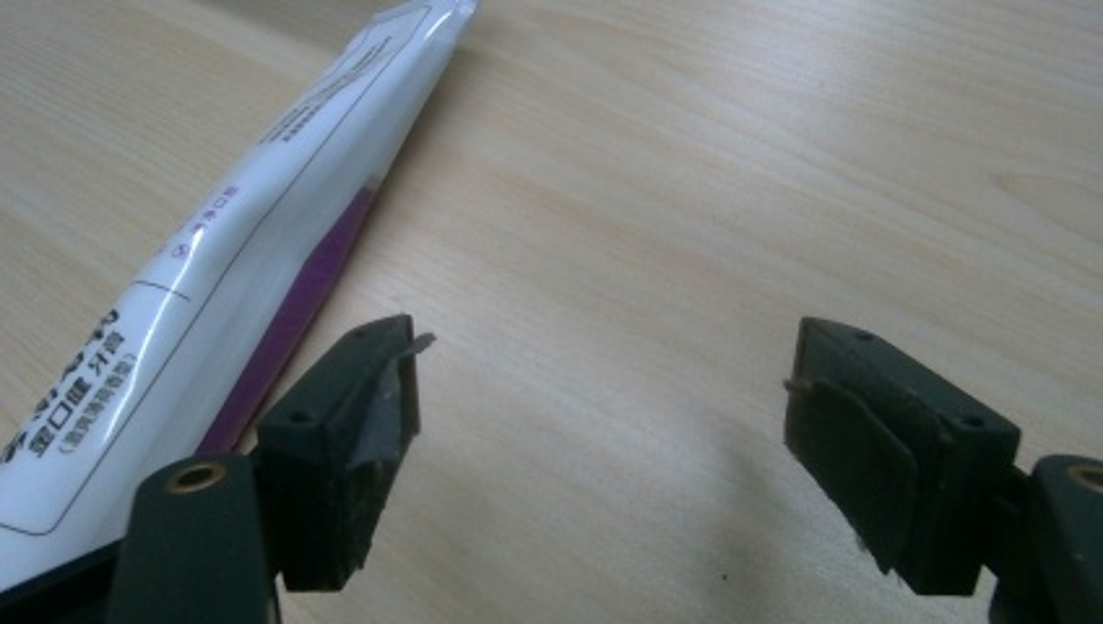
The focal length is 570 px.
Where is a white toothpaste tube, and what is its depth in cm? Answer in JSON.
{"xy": [152, 401], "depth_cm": 10.1}
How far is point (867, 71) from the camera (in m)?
0.18
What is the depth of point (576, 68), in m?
0.18
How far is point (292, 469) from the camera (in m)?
0.06
